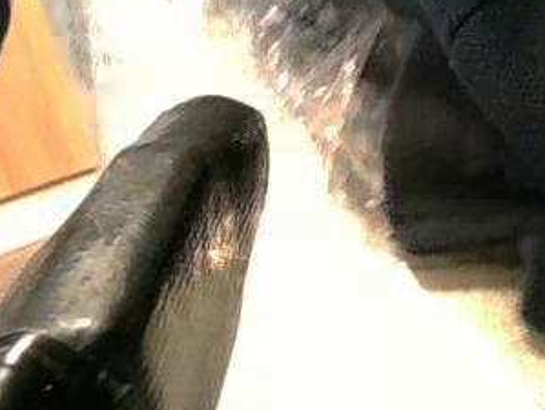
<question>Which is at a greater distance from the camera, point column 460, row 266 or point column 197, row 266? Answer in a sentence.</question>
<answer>Point column 460, row 266 is further away.</answer>
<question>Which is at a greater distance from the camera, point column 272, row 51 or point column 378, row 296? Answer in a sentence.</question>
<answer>Point column 272, row 51 is further away.</answer>
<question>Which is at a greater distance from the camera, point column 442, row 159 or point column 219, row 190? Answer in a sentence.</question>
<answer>Point column 442, row 159 is further away.</answer>
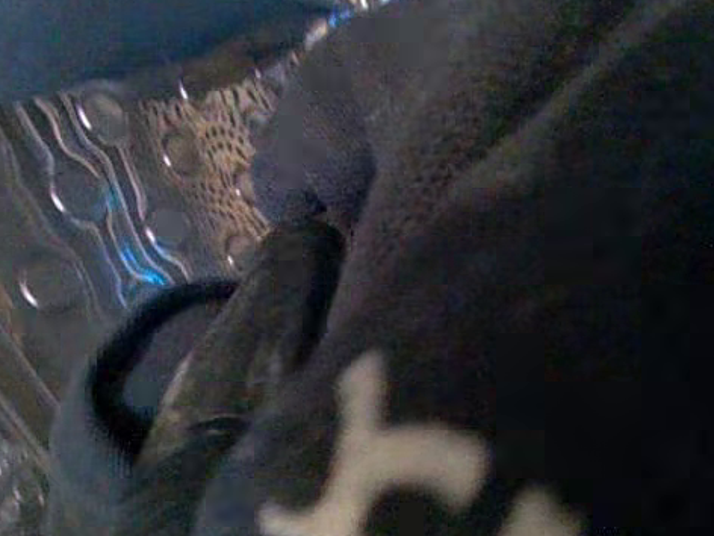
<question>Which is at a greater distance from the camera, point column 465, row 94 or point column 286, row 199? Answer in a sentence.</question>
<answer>Point column 286, row 199 is further away.</answer>
